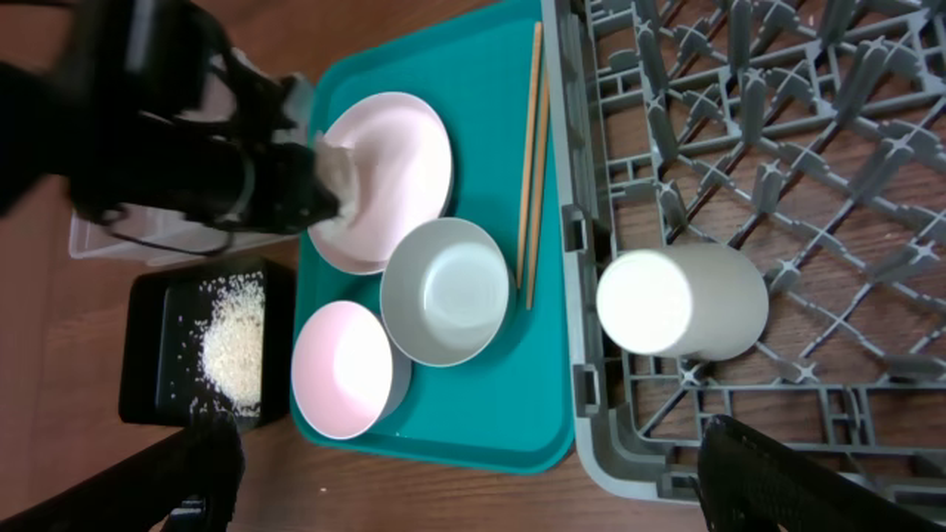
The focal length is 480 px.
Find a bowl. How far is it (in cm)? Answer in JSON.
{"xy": [445, 280], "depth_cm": 43.4}
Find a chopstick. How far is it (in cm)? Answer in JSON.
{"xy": [529, 116], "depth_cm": 41.7}
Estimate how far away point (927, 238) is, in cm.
27.1
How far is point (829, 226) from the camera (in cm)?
28.7
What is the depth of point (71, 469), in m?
0.715
